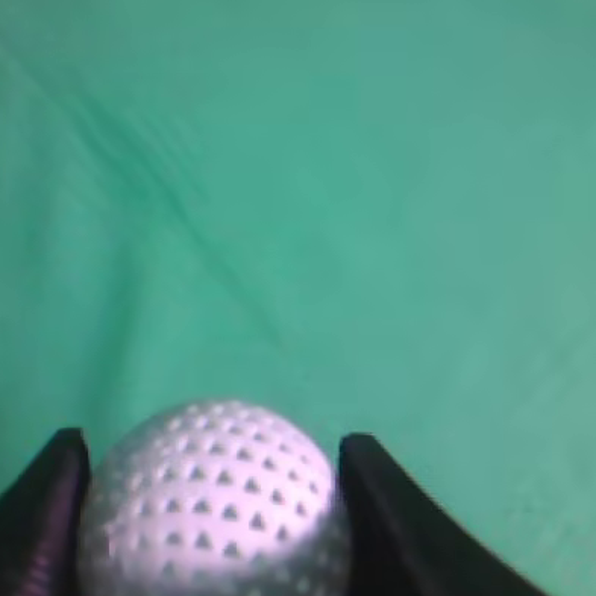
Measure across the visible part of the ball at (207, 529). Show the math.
True size ≈ 3.5 cm
Edges: (82, 529), (346, 529)
Size in the image = 346 - 82 = 264 px
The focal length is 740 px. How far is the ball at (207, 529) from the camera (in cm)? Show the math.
Depth = focal length · true size / size in the image = 740 · 3.5 / 264 = 9.8 cm
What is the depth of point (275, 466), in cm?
9.8
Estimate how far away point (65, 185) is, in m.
0.295
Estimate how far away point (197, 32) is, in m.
0.315
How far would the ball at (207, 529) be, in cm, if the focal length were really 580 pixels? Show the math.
Depth = focal length · true size / size in the image = 580 · 3.5 / 264 = 7.7 cm
